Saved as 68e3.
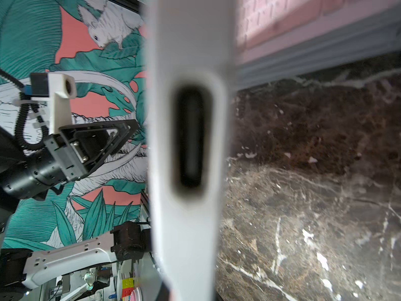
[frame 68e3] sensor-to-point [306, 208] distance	20 cm.
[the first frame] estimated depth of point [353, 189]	17 cm.
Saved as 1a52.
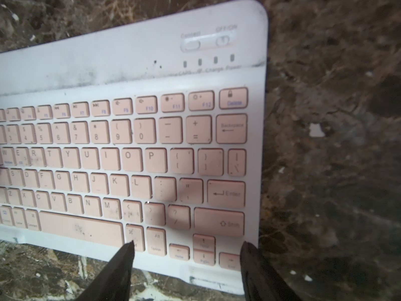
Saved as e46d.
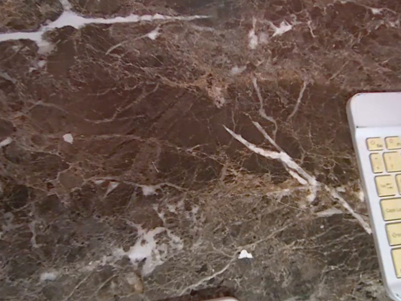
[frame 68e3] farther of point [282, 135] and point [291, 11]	Point [282, 135].
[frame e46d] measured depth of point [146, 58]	25 cm.
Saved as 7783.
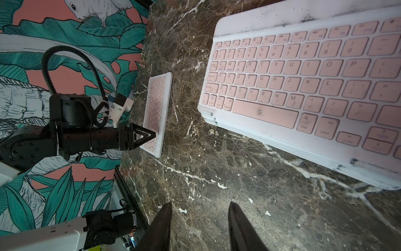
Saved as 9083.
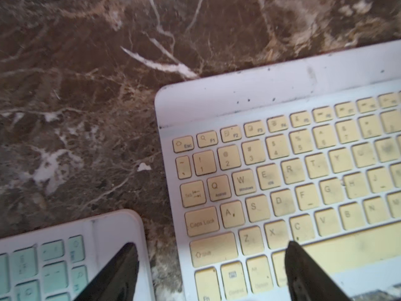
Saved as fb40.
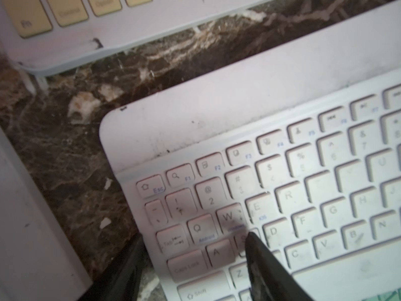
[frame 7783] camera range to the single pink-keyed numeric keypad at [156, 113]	45 cm.
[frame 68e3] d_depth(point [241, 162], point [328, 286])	11 cm.
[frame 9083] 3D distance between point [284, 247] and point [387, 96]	12 cm.
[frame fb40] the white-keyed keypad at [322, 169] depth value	9 cm.
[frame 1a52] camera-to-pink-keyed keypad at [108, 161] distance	11 cm.
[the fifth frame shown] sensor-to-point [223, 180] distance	14 cm.
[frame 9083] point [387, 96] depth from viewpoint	14 cm.
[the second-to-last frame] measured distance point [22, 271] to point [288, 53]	22 cm.
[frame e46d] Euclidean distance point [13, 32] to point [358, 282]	29 cm.
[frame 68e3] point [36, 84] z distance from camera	20 cm.
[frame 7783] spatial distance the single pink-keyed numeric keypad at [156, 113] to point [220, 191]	30 cm.
